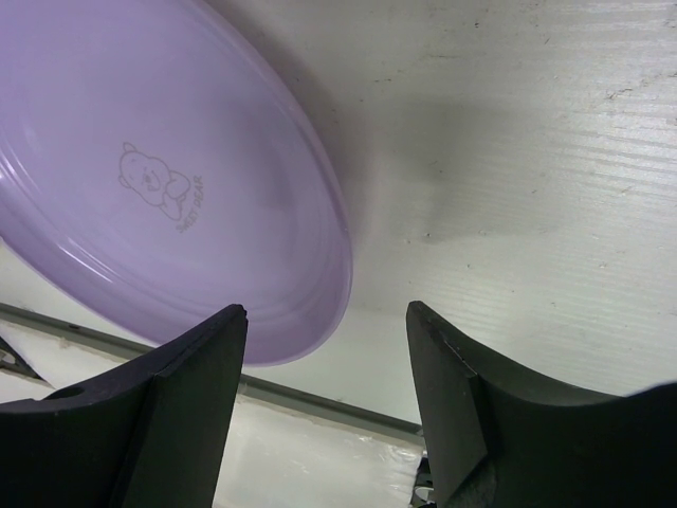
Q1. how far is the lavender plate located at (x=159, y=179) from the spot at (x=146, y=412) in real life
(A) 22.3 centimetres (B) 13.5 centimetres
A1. B

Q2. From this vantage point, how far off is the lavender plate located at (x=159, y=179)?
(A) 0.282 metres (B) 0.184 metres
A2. B

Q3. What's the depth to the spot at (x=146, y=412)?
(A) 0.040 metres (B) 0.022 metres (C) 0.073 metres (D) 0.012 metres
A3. C

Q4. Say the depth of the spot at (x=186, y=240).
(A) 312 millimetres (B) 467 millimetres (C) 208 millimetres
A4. C

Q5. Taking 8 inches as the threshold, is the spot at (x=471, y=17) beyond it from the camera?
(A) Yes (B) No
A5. B

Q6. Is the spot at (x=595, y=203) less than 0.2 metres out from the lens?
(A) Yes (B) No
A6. A

